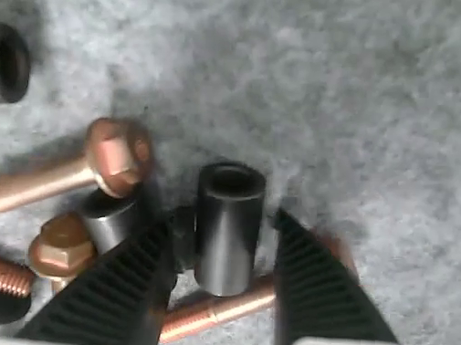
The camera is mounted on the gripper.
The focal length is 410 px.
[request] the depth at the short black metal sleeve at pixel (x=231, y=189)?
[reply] Close to 107 millimetres.
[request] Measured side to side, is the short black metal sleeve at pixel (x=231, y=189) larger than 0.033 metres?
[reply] No.
